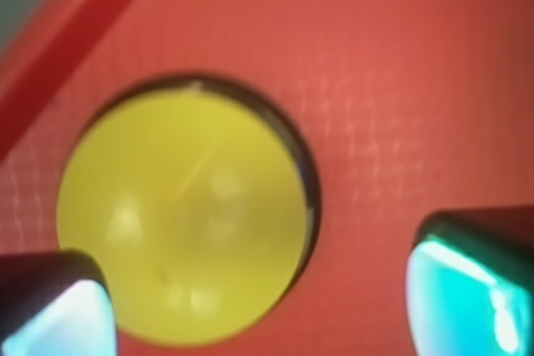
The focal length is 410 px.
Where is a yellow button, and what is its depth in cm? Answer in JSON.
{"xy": [185, 217], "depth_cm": 11.0}
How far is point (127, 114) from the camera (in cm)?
11.2
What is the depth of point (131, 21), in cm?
14.3
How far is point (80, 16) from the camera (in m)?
0.129
